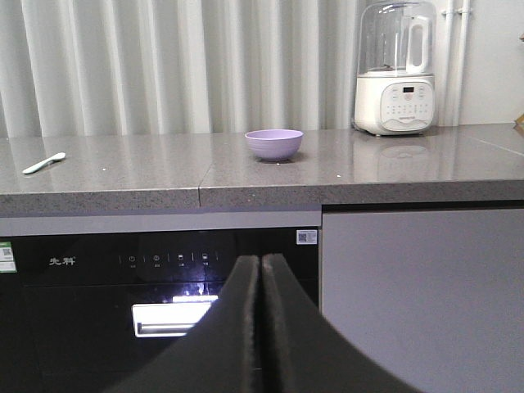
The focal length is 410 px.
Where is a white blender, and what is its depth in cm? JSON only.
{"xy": [395, 79], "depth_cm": 110.8}
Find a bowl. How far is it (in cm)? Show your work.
Pixel: (272, 145)
Opposite edges: (248, 145), (300, 145)
Size in the image = 300 - 248 = 52 px
Actual size ≈ 11.5 cm
Distance from the camera = focal length · actual size / size in the image = 410 · 11.5 / 52 = 90.7 cm
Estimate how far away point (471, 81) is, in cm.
130.1
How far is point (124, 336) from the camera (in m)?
0.851
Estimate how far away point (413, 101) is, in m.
1.118
